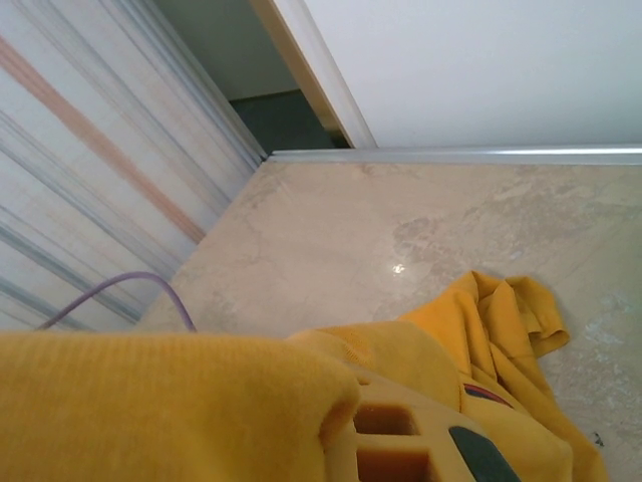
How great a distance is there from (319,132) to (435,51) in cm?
193.3

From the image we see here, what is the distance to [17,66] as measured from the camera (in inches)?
25.53

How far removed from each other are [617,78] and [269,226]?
0.577 m

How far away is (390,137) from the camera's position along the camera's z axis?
81.4 cm

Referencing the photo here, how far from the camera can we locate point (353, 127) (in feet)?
2.781

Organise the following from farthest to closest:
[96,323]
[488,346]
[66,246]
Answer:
[96,323]
[66,246]
[488,346]

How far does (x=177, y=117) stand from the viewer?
851mm

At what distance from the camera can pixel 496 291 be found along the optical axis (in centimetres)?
43.3

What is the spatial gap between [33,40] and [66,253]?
0.368 meters

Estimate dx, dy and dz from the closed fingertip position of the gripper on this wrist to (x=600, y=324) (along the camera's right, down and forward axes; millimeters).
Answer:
(275, 50, 290)

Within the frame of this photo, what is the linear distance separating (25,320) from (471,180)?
31.48 inches

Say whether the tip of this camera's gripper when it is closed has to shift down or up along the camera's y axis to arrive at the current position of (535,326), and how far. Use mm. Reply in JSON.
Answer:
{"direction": "down", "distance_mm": 56}

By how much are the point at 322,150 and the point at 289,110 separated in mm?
2234

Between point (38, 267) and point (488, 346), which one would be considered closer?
point (488, 346)

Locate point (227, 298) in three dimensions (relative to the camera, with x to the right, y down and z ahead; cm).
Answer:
(-16.1, 10.6, 69.5)

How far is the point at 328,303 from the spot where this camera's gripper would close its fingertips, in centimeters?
48.3

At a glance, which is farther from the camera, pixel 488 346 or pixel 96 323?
pixel 96 323

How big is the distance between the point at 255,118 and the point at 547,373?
3.095 metres

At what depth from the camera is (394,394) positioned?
0.075 metres

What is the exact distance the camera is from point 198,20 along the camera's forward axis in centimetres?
302.8

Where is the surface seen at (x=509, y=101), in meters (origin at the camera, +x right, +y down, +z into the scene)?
(0.292, -0.209, 0.601)

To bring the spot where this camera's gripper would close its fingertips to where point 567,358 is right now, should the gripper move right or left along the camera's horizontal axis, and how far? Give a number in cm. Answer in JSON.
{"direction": "right", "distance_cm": 24.0}

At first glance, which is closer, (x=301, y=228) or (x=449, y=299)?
(x=449, y=299)

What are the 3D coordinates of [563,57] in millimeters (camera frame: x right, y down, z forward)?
(319, -235, 510)

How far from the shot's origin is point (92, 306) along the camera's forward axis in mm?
782

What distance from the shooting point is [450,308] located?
1.405ft

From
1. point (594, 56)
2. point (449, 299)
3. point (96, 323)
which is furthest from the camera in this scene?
point (96, 323)
